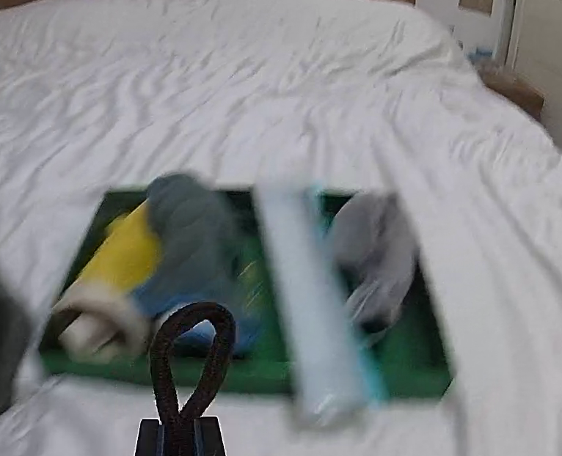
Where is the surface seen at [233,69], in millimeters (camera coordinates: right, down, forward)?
(-73, -289, 810)

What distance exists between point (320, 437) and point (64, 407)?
0.16m

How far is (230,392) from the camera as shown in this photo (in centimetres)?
27.1

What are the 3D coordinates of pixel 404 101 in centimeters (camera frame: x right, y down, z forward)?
(21.0, -21.2, 73.7)

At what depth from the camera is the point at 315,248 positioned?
346 mm

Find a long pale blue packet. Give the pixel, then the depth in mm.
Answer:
[316,299], 305 mm

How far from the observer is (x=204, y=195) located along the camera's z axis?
14.28 inches

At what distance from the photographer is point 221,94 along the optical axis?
2.265 ft

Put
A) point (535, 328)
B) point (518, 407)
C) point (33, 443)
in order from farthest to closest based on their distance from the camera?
point (535, 328) → point (518, 407) → point (33, 443)

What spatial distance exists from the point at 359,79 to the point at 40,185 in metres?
0.58

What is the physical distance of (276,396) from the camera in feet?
0.89

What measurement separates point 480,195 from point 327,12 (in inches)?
29.39

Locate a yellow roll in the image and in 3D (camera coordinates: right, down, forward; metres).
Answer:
(125,255), at (-0.113, 0.019, 0.329)

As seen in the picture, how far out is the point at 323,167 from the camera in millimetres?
515

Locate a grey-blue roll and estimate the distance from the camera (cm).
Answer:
[191,233], 32.5 cm

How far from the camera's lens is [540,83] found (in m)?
1.43

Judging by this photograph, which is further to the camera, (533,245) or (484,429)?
(533,245)

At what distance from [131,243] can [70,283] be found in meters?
0.06

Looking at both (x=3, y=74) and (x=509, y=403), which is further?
(x=3, y=74)

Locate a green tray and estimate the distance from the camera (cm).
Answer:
(243, 376), 26.2 cm

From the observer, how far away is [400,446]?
25.0 cm
